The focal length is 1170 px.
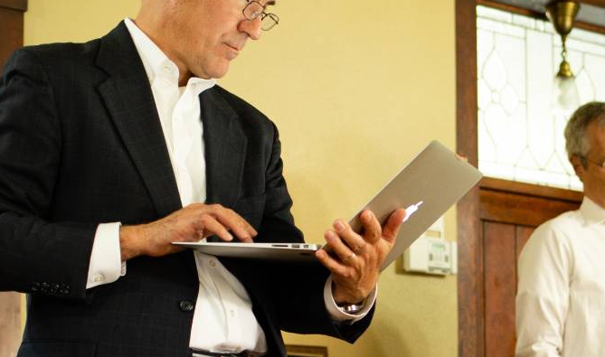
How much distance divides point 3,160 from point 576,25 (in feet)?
10.4

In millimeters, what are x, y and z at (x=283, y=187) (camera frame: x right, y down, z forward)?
(-32, 15, 1993)

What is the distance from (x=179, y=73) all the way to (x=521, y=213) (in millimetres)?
2386

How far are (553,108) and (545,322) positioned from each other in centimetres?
140

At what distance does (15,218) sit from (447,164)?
63 centimetres

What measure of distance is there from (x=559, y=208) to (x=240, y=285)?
102 inches

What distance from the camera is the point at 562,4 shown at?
4200 millimetres

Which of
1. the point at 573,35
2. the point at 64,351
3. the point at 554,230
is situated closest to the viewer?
the point at 64,351

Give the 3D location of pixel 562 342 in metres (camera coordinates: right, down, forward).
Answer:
(0.68, 0.43, 3.10)

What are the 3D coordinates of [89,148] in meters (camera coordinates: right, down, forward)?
(-0.31, -0.04, 1.71)

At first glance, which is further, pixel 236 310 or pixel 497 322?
pixel 497 322

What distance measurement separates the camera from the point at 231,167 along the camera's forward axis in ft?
6.04

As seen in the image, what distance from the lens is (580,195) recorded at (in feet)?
13.9

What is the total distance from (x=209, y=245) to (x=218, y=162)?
28 cm

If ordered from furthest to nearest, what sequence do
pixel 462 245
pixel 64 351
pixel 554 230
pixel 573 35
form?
pixel 573 35 → pixel 462 245 → pixel 554 230 → pixel 64 351

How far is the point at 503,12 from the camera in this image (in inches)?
167

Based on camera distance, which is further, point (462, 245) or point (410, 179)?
point (462, 245)

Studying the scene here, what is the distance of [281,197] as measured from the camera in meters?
1.96

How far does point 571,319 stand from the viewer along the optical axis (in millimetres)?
3105

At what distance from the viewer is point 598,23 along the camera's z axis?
174 inches

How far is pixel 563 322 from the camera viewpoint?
10.2 ft

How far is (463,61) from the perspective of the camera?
12.7 ft
